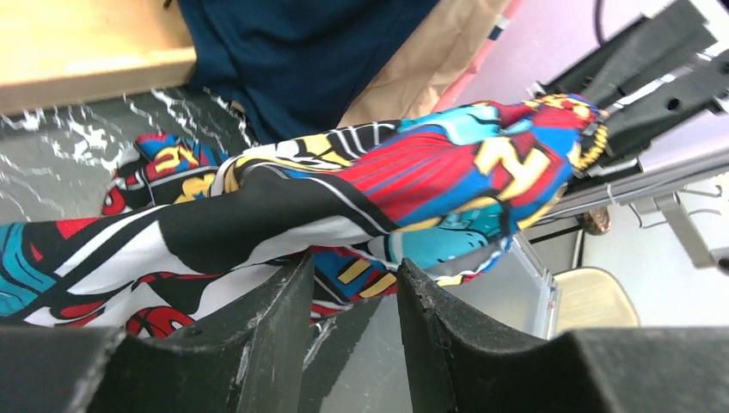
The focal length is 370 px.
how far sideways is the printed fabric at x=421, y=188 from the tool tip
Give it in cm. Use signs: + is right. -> 2.2
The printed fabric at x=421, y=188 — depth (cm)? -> 11.5
